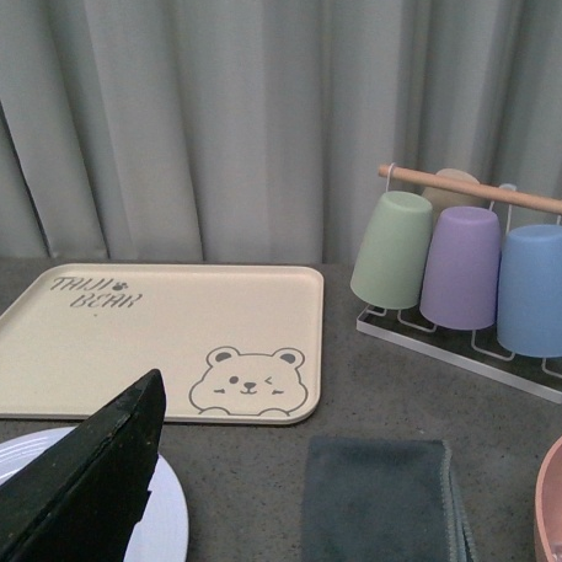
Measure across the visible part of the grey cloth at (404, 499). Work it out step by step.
Physical size ≈ 12.2 cm
Endpoints: (304, 499), (460, 499)
Size in the image = 460 − 304 = 156 px
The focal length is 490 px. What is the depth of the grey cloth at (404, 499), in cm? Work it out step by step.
Depth = focal length × physical size / size in the image = 490 × 12.2 / 156 = 38.3 cm
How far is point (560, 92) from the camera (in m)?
0.59
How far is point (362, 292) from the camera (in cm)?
52.9
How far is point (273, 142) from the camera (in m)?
0.62
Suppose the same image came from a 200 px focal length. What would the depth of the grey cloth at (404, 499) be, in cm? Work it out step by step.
Depth = focal length × physical size / size in the image = 200 × 12.2 / 156 = 15.6 cm
